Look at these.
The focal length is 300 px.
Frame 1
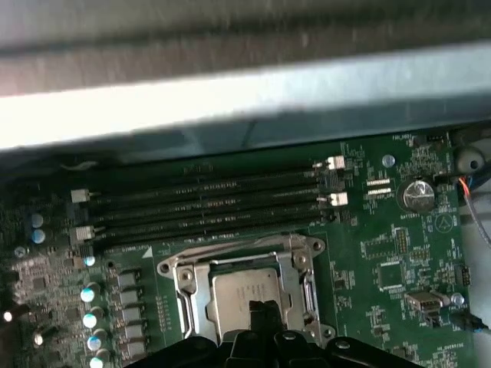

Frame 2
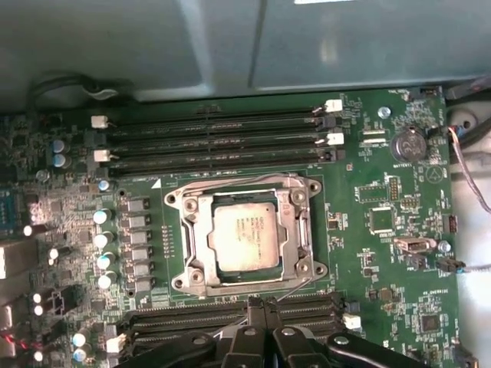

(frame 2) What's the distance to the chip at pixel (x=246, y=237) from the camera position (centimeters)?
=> approximately 19.3 cm
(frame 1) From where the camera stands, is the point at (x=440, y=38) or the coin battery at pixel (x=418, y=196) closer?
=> the point at (x=440, y=38)
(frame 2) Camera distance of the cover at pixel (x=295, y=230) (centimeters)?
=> approximately 19.5 cm
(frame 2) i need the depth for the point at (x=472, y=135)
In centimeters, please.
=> approximately 21.6 cm
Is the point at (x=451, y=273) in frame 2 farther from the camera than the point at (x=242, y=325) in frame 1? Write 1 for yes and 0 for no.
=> 1
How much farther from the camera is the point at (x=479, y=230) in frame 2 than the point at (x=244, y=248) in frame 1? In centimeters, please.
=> 3.8 cm
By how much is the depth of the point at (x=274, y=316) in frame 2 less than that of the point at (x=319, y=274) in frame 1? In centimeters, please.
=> 5.7 cm
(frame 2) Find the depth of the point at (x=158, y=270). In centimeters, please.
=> approximately 19.9 cm
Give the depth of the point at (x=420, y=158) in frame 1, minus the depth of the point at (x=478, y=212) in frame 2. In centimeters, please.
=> -3.0 cm
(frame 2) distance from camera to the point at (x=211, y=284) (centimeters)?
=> approximately 19.4 cm
